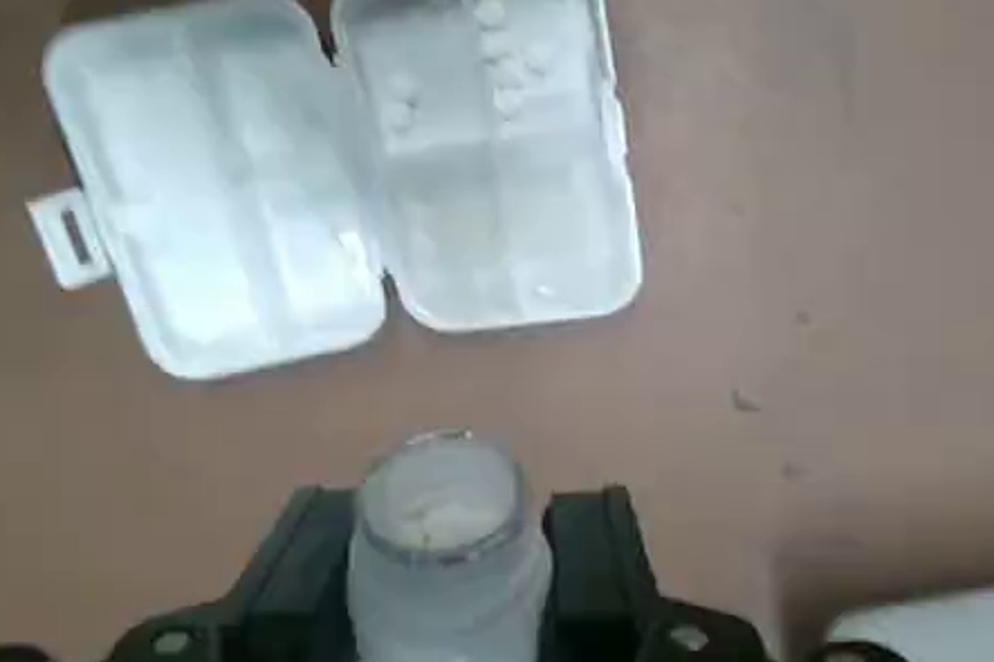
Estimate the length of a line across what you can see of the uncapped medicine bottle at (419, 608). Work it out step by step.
True span ≈ 2.6 cm
Edge pixels: (348, 608), (544, 608)
Span in pixels = 544 - 348 = 196 px
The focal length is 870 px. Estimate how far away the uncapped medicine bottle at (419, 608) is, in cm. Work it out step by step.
Depth = focal length × true span / span in pixels = 870 × 2.6 / 196 = 11.5 cm
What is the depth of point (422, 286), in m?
0.267
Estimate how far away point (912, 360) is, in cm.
29.3
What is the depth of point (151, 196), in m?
0.254
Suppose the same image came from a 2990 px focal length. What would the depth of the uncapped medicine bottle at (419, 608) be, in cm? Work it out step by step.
Depth = focal length × true span / span in pixels = 2990 × 2.6 / 196 = 39.7 cm
